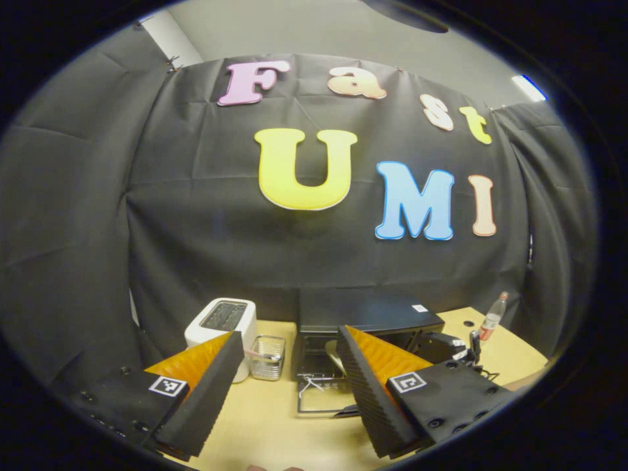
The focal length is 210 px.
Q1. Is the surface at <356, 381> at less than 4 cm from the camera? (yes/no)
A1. no

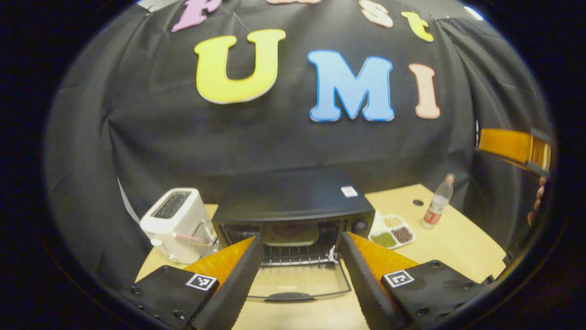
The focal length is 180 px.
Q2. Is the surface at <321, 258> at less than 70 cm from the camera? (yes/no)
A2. yes

